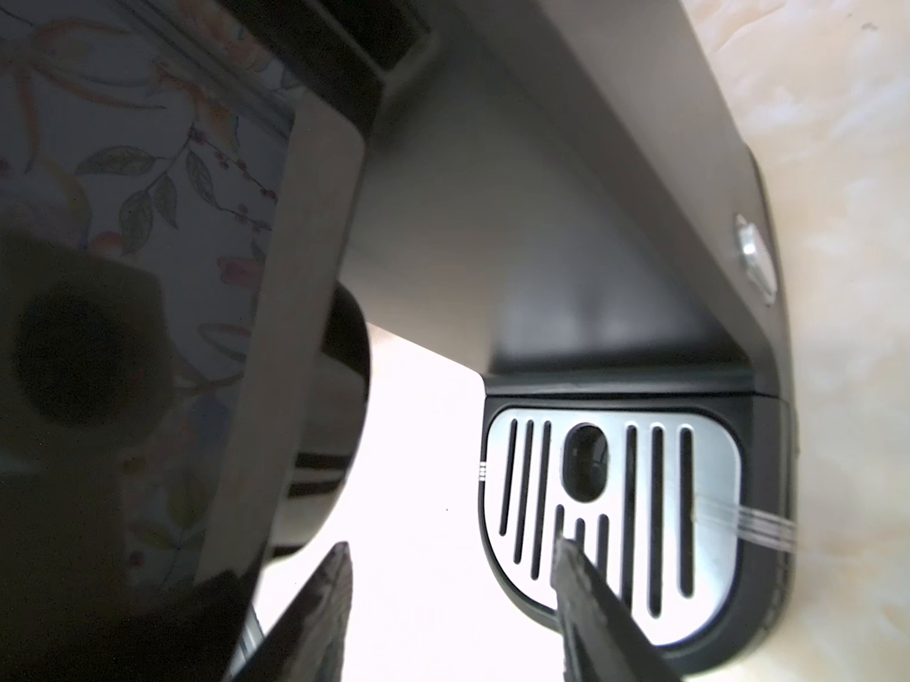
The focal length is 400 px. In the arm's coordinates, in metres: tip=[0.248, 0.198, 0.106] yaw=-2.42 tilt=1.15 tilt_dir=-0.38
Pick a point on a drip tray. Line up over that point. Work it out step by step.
Drip tray: at (613, 524)
Going straight down, the gripper lands at: (610, 568)
Gap right in the image ≈ 0.004 m
Gap up in the image ≈ 0.014 m
Image right, in the arm's axes = (cos(yaw), sin(yaw)) = (cos(-2.42), sin(-2.42)) = (-0.751, -0.661)
Image up, in the arm's axes = (-sin(yaw), cos(yaw)) = (0.661, -0.751)
Move = gap right × image right + gap up × image up = 0.004 × (-0.751, -0.661) + 0.014 × (0.661, -0.751) = (0.006, -0.013) m
New position = tip + move = (0.248, 0.198) + (0.006, -0.013) = (0.254, 0.185) m
Distance to move = √(0.006² + (-0.013)²) = 0.014 m
Already lined up (within 0.02 m)? 0.014 < 0.02, so yes
